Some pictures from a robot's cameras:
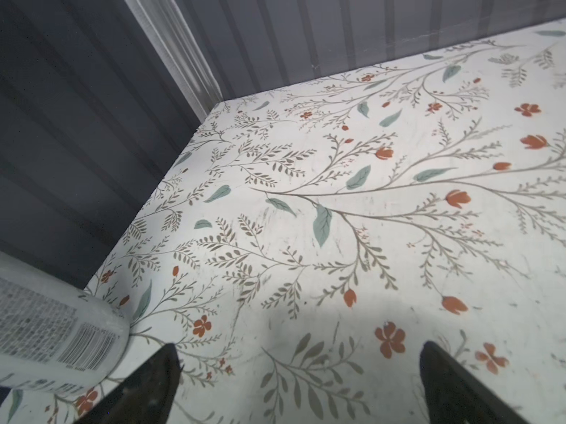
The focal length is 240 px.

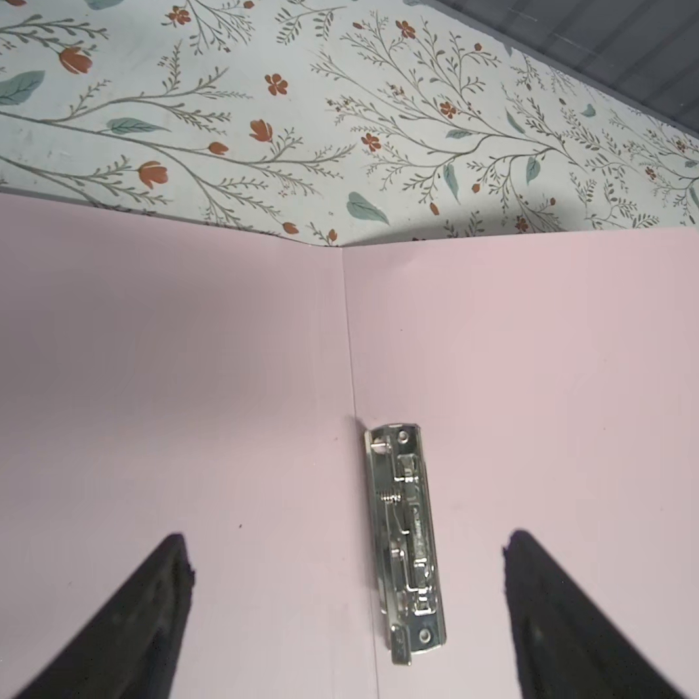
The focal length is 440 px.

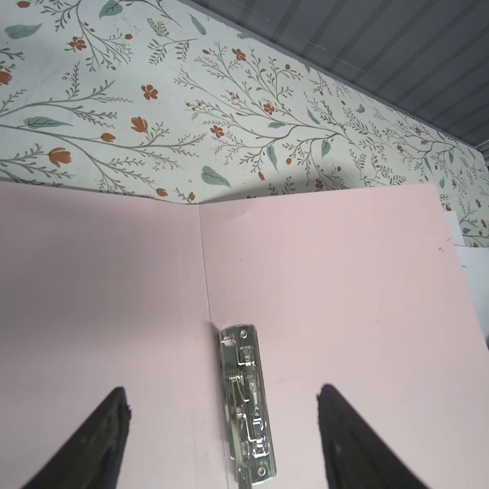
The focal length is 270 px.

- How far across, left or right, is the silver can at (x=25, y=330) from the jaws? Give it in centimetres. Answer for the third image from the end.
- Best guess: 14.7 cm left.
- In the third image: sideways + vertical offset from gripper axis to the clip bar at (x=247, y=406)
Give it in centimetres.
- It needs 2.1 cm right and 10.2 cm down.
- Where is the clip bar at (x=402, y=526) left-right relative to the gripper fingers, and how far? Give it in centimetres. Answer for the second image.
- Roughly 3.1 cm right for the clip bar at (x=402, y=526).
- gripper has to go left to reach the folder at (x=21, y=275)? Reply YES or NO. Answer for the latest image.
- YES
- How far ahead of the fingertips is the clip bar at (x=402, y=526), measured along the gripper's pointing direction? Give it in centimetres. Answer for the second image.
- About 9.2 cm, forward only.
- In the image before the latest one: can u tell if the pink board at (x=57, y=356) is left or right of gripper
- Left for the pink board at (x=57, y=356).
